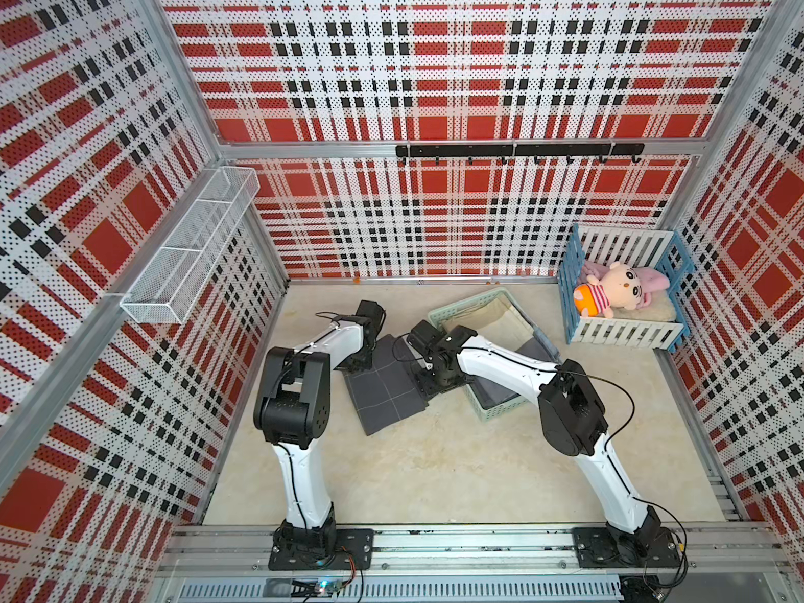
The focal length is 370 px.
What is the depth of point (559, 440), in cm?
57.6
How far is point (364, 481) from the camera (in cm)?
83.6
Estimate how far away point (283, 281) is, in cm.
124.9
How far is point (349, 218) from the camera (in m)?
1.11
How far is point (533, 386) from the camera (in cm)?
57.2
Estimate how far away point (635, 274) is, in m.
0.99
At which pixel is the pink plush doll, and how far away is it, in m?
(607, 287), 0.987 m
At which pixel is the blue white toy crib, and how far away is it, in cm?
(665, 249), 111.3 cm
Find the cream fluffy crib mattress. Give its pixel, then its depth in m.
(660, 306), 1.049 m
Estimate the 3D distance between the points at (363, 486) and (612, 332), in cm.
74.8
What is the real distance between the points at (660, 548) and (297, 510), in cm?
70.1
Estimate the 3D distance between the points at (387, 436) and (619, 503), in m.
0.51
